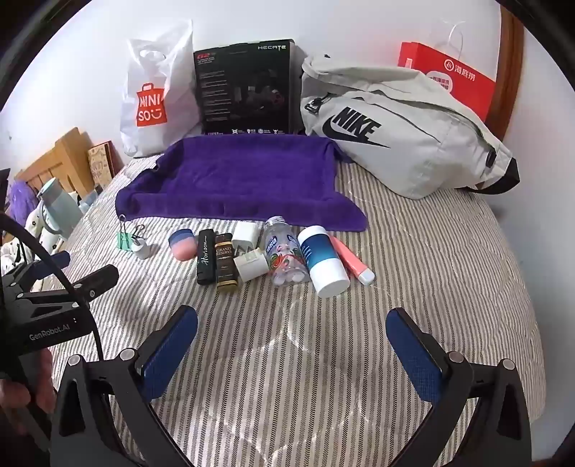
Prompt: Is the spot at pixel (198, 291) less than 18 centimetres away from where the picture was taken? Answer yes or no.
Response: No.

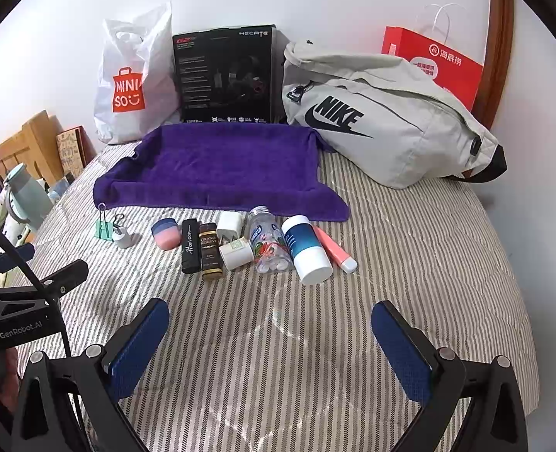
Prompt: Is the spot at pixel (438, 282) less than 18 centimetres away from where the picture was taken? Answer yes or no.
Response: No.

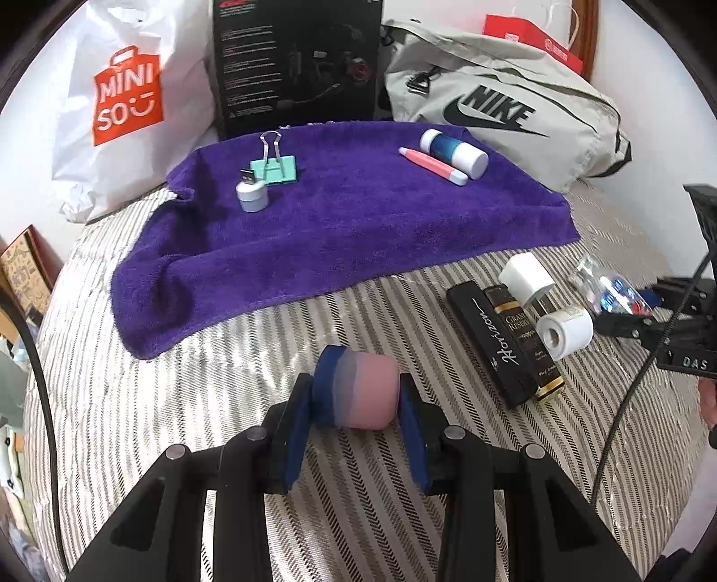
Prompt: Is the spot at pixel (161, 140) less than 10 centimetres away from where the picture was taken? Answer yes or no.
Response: No.

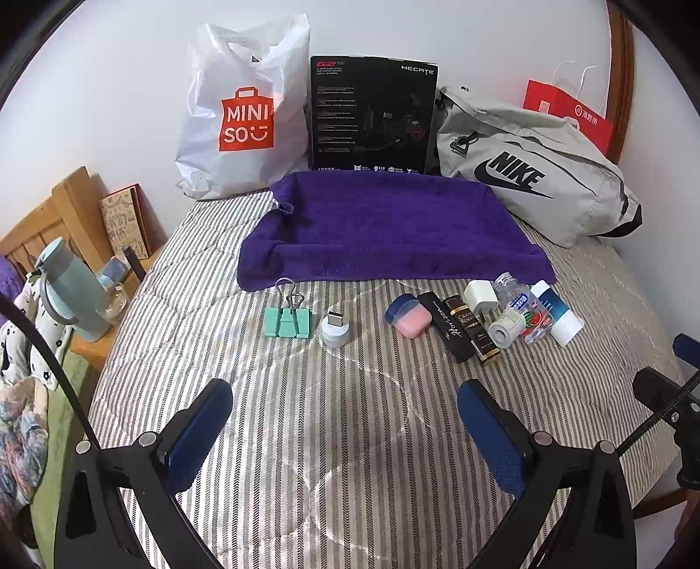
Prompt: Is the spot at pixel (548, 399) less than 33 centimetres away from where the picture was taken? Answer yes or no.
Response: Yes.

